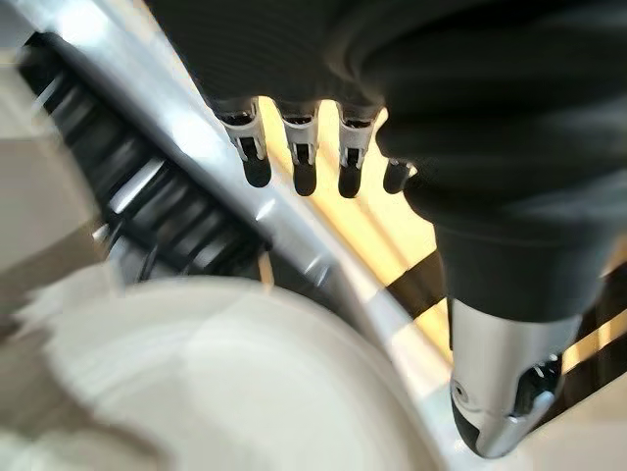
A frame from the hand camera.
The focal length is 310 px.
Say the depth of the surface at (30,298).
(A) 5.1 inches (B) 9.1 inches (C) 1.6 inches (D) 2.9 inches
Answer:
(A)
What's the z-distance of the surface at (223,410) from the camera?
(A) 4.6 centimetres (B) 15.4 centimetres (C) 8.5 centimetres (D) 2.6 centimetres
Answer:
(B)
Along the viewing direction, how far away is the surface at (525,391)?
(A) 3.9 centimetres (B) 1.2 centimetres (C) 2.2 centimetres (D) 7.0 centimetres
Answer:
(D)
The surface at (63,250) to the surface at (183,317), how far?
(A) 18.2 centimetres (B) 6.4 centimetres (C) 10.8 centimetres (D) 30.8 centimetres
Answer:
(B)
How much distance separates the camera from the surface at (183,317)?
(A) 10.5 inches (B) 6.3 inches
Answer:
(B)
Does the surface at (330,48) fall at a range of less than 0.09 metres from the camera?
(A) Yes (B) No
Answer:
(A)
